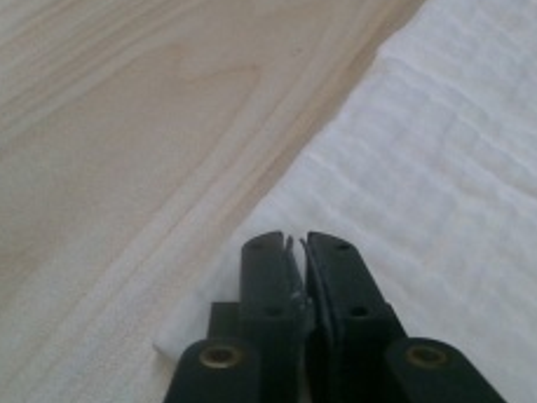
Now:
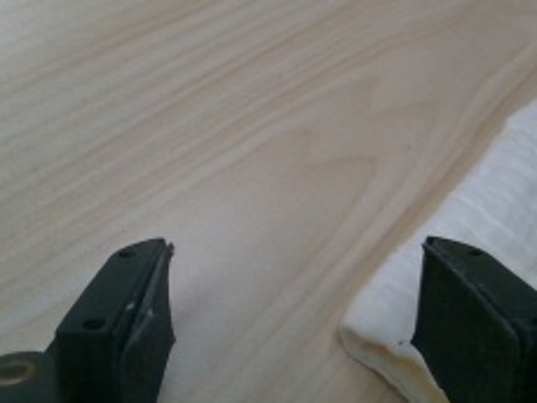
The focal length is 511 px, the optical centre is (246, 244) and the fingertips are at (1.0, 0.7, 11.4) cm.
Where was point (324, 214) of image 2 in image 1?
[199, 131]
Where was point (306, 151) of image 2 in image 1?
[177, 66]
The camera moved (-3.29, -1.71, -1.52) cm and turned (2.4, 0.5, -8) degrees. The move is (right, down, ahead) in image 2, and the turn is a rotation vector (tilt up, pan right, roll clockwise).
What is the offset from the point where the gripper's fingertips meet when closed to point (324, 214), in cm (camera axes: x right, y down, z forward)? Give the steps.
Match in image 1: (199, 131)
Lens distortion: small
With the camera's turn undone = (199, 131) rotated by (-2.4, -0.5, 8) degrees = (210, 147)
Parallax in x = 210 − 324 = -114 px
Pixels from centre = 210 − 246 = -36 px
Depth = (focal length × move right − pixels from centre × move ahead) / parallax = (511 × (-3.29) − (-36) × (-1.52)) / (-114) = (-1681.19 − 54.72) / (-114) = -1735.91 / (-114) = 15.2 cm
Right of the camera = (x − centre x) × depth / focal length = (324 − 246) × 15.2 / 511 = 2.3 cm
Down from the camera = (y − centre y) × depth / focal length = (214 − 244) × 15.2 / 511 = -0.9 cm
Offset = (right, down, depth) − fingertips = (2.3, -0.9, 15.2) − (1.0, 0.7, 11.4) = (1.3, -1.6, 3.8) cm
Between the fingers? no
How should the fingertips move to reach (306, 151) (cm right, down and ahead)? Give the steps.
Match in image 1: (177, 66)
Lens distortion: small
With the camera's turn undone = (177, 66) rotated by (-2.4, -0.5, 8) degrees = (197, 81)
Parallax in x = 197 − 306 = -109 px
Pixels from centre = 197 − 246 = -49 px
Depth = (focal length × move right − pixels from centre × move ahead) / parallax = (511 × (-3.29) − (-49) × (-1.52)) / (-109) = (-1681.19 − 74.48) / (-109) = -1755.67 / (-109) = 16.1 cm
Right of the camera = (x − centre x) × depth / focal length = (306 − 246) × 16.1 / 511 = 1.9 cm
Down from the camera = (y − centre y) × depth / focal length = (151 − 244) × 16.1 / 511 = -2.9 cm
Offset = (right, down, depth) − fingertips = (1.9, -2.9, 16.1) − (1.0, 0.7, 11.4) = (0.9, -3.6, 4.7) cm
Between the fingers? no
